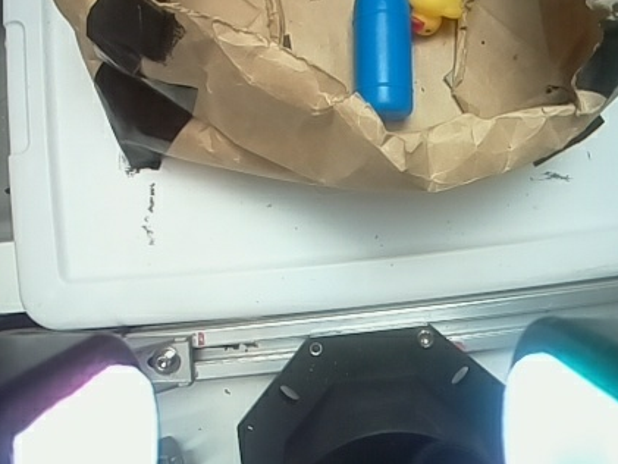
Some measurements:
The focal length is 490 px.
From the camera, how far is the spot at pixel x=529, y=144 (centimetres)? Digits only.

18.1

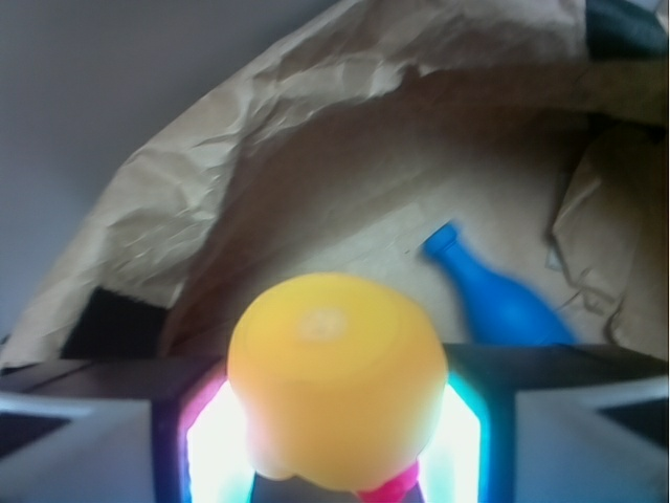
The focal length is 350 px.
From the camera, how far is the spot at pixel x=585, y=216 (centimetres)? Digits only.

15.8

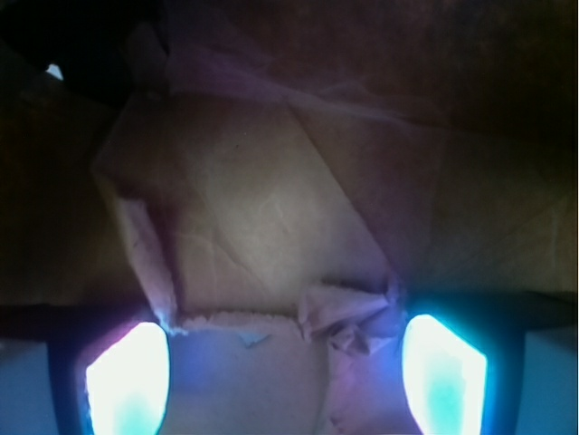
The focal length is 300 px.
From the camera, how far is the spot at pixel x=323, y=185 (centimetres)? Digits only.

7.8

